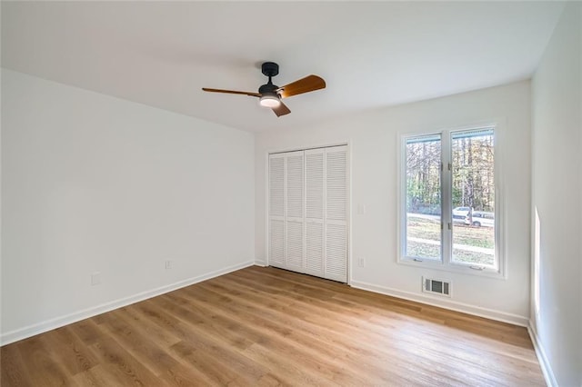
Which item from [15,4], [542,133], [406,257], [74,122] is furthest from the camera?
[406,257]

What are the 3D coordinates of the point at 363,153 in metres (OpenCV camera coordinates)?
(1.01, -0.55, 3.58)

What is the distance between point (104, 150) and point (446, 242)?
4098 millimetres

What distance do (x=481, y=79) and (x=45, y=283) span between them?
4739 mm

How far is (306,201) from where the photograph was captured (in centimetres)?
425

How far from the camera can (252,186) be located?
191 inches

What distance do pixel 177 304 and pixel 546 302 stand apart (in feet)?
11.7

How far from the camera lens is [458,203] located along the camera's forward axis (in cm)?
293

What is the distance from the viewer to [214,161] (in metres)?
4.14

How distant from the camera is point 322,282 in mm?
3887

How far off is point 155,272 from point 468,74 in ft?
13.9

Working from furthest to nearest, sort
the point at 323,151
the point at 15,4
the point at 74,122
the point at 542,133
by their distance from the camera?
the point at 323,151, the point at 74,122, the point at 542,133, the point at 15,4

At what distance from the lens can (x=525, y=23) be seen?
1696mm

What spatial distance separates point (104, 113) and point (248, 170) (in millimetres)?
2327

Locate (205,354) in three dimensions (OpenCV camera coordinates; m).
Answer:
(-0.72, 1.36, 2.16)

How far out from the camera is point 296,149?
14.1 ft

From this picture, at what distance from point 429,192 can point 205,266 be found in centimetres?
336

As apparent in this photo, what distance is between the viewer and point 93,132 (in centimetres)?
286

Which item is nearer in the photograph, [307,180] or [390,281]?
[390,281]

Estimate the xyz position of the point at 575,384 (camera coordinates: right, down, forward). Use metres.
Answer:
(1.54, 1.04, 1.39)

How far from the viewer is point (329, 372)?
1.94 m

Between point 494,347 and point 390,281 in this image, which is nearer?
point 494,347

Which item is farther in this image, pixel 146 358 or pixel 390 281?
pixel 390 281
